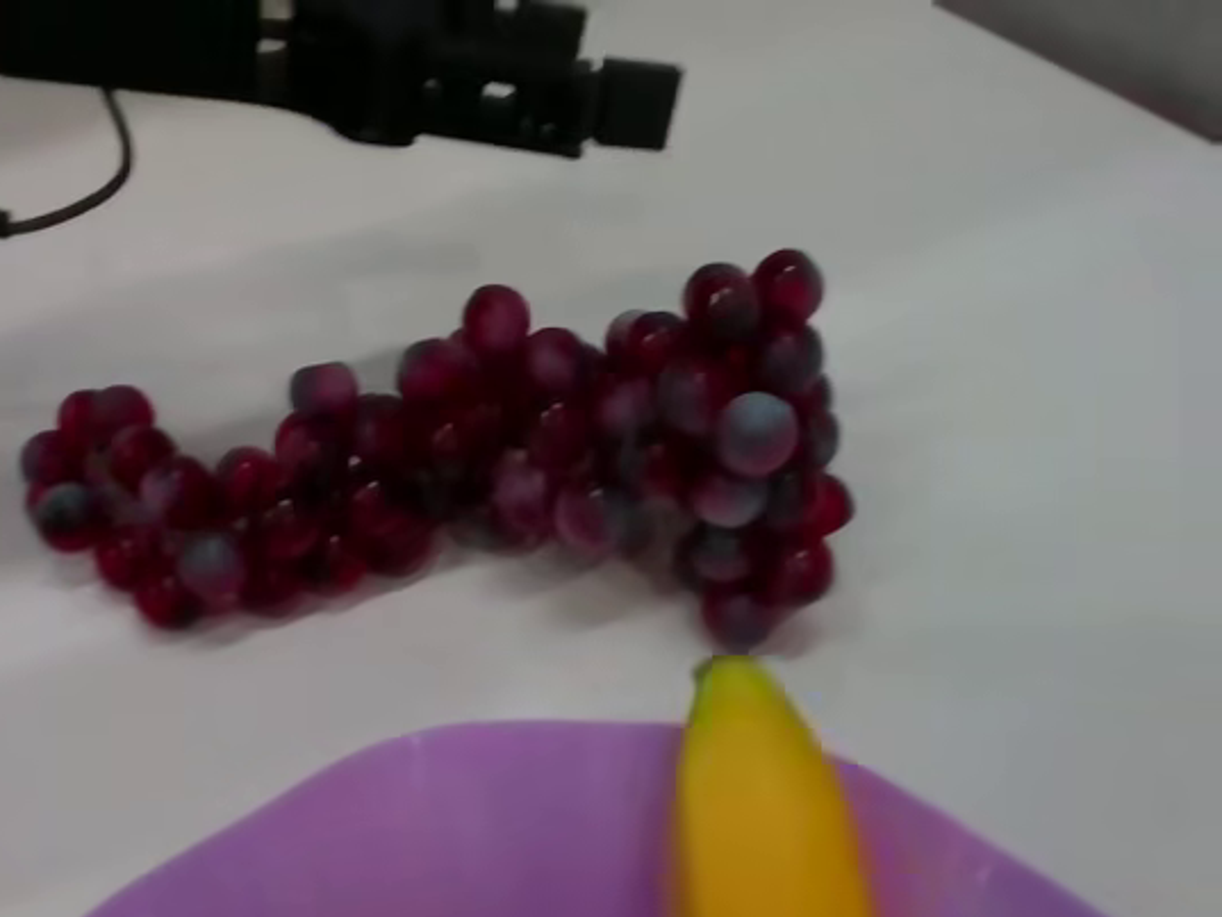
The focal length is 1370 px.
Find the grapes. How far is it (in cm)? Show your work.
Location: (451, 467)
Edges: (41, 538), (838, 439)
Size in the image = √((838 − 41)² + (538 − 439)²) = 803 px
Physical size ≈ 21.4 cm
Distance from the camera = focal length × physical size / size in the image = 1370 × 21.4 / 803 = 36.5 cm
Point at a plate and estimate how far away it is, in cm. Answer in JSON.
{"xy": [337, 913], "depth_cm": 26.6}
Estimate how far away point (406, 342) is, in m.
0.467
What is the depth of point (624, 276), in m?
0.498
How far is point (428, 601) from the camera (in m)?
0.374
